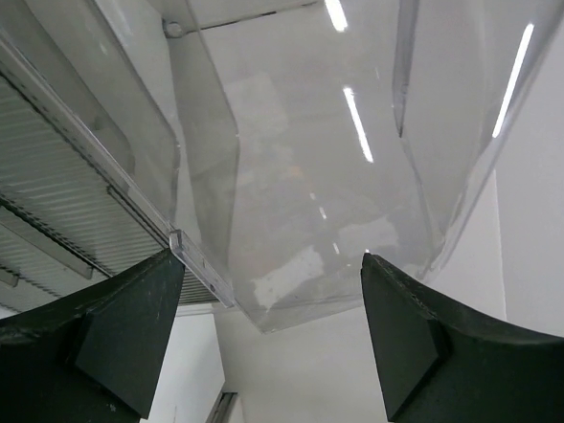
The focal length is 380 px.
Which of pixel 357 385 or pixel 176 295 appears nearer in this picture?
pixel 176 295

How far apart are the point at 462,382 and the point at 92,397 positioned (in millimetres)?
76

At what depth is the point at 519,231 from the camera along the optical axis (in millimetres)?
657

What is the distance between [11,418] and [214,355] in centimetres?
67.7

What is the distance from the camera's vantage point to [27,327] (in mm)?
70

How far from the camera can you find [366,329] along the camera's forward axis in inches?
29.17

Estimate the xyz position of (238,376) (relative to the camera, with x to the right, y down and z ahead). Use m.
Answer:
(-0.091, 0.348, 0.784)

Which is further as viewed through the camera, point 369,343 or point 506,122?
point 369,343

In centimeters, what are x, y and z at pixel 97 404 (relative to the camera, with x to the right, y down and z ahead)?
(-4.1, 4.3, 8.3)

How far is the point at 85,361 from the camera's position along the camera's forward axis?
78 mm

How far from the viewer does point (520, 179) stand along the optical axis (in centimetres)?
64.6

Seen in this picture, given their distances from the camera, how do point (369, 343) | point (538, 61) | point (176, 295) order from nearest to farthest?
1. point (176, 295)
2. point (538, 61)
3. point (369, 343)

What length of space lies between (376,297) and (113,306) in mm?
78

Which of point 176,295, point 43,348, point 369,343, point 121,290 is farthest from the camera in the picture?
point 369,343

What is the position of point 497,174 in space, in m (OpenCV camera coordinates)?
(0.376, -0.064, 0.650)

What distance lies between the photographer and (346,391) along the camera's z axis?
759mm

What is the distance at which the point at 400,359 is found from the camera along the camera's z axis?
0.097m

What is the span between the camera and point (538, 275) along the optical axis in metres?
0.662

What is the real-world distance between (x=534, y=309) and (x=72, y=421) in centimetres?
79.1

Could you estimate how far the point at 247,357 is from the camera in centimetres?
77.7

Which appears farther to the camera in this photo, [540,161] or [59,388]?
[540,161]

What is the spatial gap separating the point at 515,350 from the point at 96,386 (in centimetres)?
8.2
